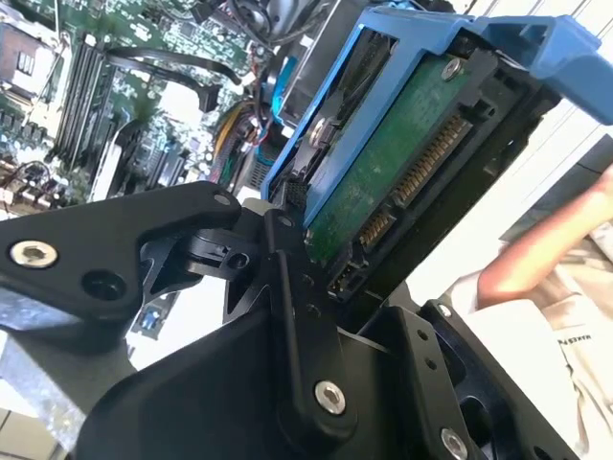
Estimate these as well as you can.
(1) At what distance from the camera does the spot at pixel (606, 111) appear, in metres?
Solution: The spot at pixel (606, 111) sits about 0.073 metres away.
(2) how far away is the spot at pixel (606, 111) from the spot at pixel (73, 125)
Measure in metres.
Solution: ~0.467 metres
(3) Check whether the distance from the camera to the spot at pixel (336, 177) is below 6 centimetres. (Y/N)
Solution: N
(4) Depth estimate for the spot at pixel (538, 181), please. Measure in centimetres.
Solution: About 48.7 centimetres.
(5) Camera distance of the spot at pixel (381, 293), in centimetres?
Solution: About 10.9 centimetres.
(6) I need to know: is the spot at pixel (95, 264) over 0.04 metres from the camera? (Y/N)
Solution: Y
